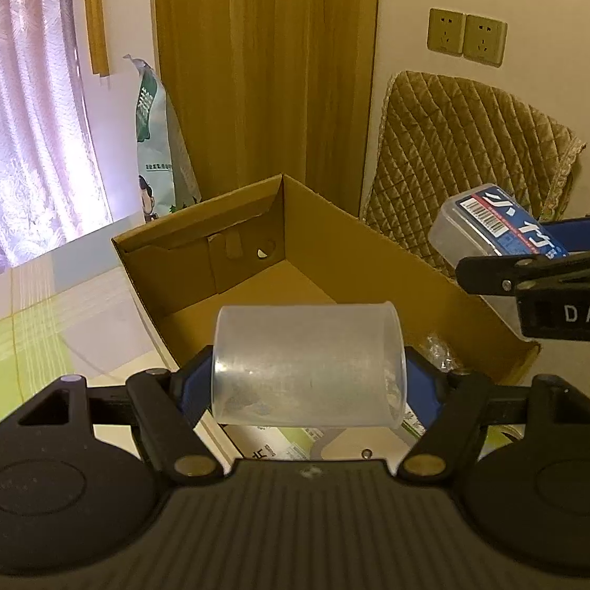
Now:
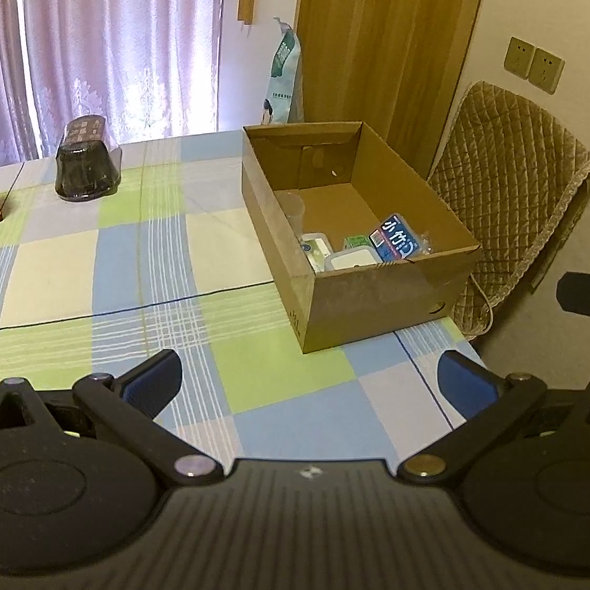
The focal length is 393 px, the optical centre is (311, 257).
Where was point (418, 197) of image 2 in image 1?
[408, 279]
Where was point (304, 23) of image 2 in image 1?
[169, 53]
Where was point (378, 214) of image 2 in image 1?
[342, 300]
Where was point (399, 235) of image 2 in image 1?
hidden
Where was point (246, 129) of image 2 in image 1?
[117, 241]
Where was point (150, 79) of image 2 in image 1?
[19, 170]
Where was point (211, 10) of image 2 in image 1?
[66, 71]
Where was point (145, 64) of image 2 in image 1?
[10, 153]
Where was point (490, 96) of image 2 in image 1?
[421, 87]
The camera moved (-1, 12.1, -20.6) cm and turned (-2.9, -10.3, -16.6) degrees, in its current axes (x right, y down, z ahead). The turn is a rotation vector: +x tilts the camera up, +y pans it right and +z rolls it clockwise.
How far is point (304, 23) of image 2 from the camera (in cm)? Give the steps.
Same point in image 1: (169, 53)
Lens distortion: too large to triangulate
Estimated depth ≈ 73.1 cm
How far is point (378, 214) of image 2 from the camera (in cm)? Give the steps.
Same point in image 1: (342, 300)
Lens distortion: small
Without the rotation = (342, 300) rotated by (2.9, 10.3, 16.6) degrees = (402, 299)
Parallax in y = 299 - 214 = 85 px
Pixels from centre = 299 - 257 = 42 px
Depth = (focal length × move down - pixels from centre × move ahead) / parallax = (393 × 12.1 - 42 × (-20.6)) / 85 = (4755.3 - (-865.2)) / 85 = 5620.5 / 85 = 66.1 cm
